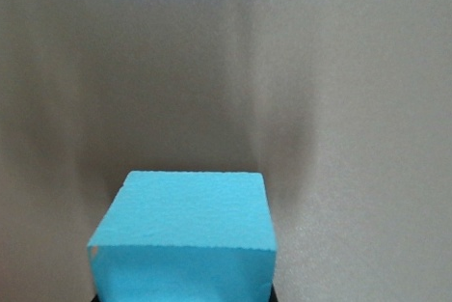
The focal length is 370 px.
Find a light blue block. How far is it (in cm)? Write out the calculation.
Position in the image: (182, 246)
Edges: (94, 280), (272, 280)
Apparent span = 272 - 94 = 178 px
Real span ≈ 5.6 cm
Depth = focal length * real span / apparent span = 370 * 5.6 / 178 = 11.6 cm
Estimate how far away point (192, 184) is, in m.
0.16
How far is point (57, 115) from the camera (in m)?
0.17
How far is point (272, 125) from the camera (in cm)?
16.7
